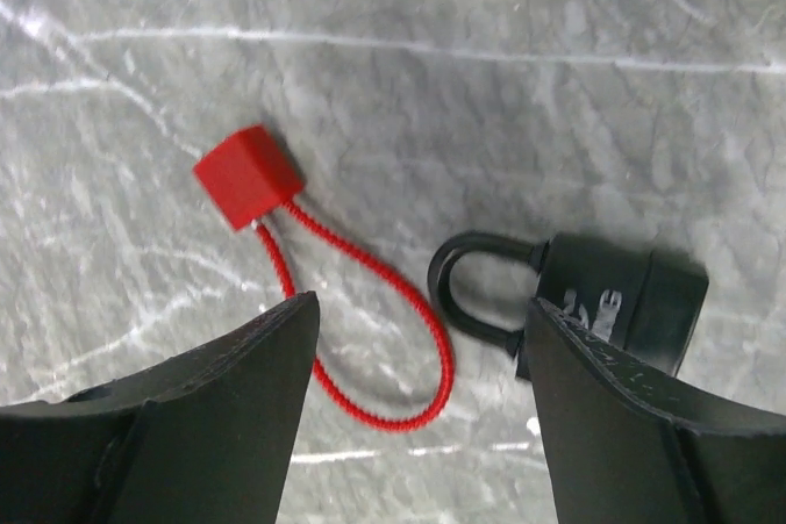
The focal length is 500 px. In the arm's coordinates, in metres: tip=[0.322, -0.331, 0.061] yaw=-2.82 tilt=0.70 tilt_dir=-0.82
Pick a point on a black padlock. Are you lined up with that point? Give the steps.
Black padlock: at (629, 292)
Going straight down, the gripper lands at: (468, 263)
Gap right in the image ≈ 0.058 m
Gap up in the image ≈ 0.003 m
Image right, in the arm's axes = (cos(yaw), sin(yaw)) = (cos(-2.82), sin(-2.82)) = (-0.949, -0.316)
Image up, in the arm's axes = (-sin(yaw), cos(yaw)) = (0.316, -0.949)
Move = gap right × image right + gap up × image up = 0.058 × (-0.949, -0.316) + 0.003 × (0.316, -0.949) = (-0.054, -0.021) m
New position = tip + move = (0.322, -0.331) + (-0.054, -0.021) = (0.268, -0.352) m
Length of the move = √((-0.054)² + (-0.021)²) = 0.058 m
Lined up (within 0.02 m)? 0.058 ≥ 0.02, so no
